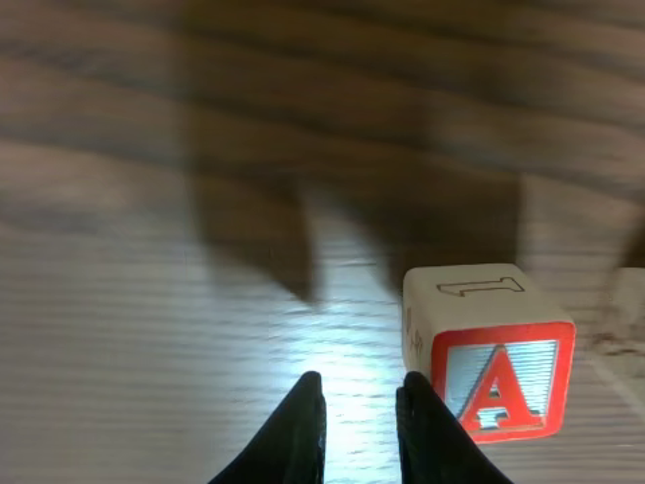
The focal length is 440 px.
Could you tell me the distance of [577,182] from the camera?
10.4 centimetres

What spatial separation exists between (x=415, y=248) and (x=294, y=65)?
5.1cm

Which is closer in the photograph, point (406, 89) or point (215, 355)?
point (406, 89)

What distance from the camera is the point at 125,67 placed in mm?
95

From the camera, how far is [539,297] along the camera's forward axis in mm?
92

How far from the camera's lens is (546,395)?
0.287 ft

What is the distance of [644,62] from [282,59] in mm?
83

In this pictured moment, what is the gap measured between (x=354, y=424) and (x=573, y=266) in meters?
0.076

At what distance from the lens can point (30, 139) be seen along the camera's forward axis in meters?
0.099

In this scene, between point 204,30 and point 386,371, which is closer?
point 204,30

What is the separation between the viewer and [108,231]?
4.20 inches

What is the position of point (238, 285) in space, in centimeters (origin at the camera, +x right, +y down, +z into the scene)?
(-2.1, 1.1, 11.2)

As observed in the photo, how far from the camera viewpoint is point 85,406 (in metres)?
0.123

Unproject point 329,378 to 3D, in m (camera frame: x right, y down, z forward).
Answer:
(0.002, 0.038, 0.122)

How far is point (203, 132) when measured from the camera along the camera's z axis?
0.099m

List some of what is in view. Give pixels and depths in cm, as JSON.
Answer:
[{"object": "cube", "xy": [500, 379], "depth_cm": 8.6}]

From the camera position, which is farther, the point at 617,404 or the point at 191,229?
the point at 617,404

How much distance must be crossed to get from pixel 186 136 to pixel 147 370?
0.063 meters
